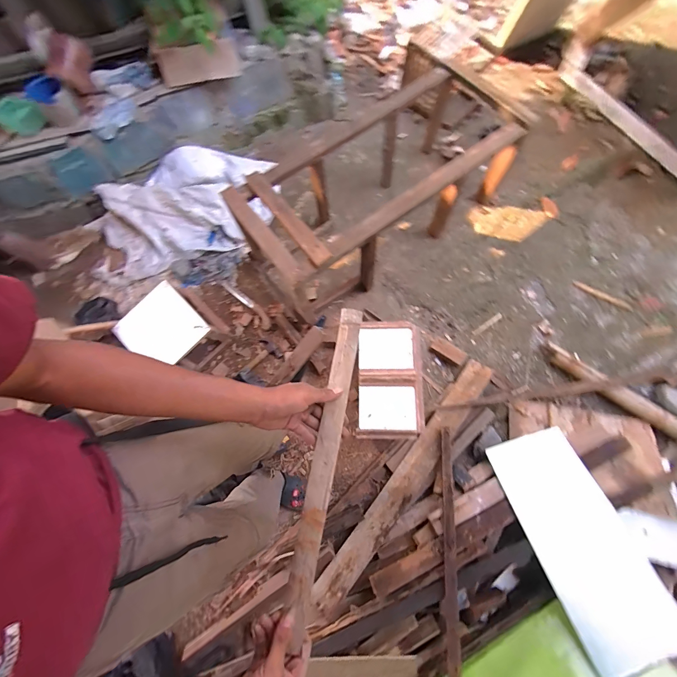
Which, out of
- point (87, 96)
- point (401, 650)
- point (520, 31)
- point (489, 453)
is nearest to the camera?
point (401, 650)

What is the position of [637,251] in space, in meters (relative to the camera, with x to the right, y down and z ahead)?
(1.399, -0.406, 1.510)

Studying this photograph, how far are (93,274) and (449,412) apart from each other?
5.633ft

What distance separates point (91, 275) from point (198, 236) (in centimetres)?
54.1

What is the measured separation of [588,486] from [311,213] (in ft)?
4.98

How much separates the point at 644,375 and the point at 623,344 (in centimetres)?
13.5

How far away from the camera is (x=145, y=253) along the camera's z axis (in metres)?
1.50

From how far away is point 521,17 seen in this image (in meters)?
1.67

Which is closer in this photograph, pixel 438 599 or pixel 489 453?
pixel 438 599

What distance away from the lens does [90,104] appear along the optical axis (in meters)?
1.39

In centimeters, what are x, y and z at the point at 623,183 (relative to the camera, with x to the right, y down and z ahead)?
(139.5, -76.0, 158.4)

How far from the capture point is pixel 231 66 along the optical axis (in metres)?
1.40

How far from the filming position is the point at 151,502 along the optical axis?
1.452 feet

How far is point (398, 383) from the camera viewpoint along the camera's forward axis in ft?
3.31

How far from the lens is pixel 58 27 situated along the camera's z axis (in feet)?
4.35

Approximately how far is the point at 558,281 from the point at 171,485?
64.50 inches

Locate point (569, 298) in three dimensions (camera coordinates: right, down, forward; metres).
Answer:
(1.021, -0.176, 1.427)

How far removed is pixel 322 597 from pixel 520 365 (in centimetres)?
113.1

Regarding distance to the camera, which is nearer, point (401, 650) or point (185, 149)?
point (401, 650)

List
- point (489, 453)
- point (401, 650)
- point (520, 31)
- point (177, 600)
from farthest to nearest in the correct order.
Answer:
point (520, 31)
point (489, 453)
point (401, 650)
point (177, 600)

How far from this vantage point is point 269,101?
1.61 metres

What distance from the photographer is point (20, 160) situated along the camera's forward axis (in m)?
1.35
